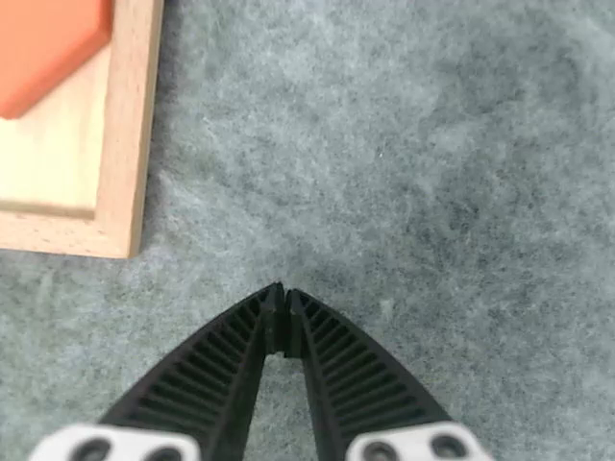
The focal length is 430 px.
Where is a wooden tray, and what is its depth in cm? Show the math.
Position in the image: (73, 156)
Edges: (21, 118), (150, 130)
Span in pixels = √((150 − 21)² + (130 − 118)²) = 130 px
Real span ≈ 3.6 cm
Distance = focal length × real span / span in pixels = 430 × 3.6 / 130 = 11.9 cm
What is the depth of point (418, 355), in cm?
13.8
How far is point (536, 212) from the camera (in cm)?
14.1
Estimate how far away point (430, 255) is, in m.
0.137
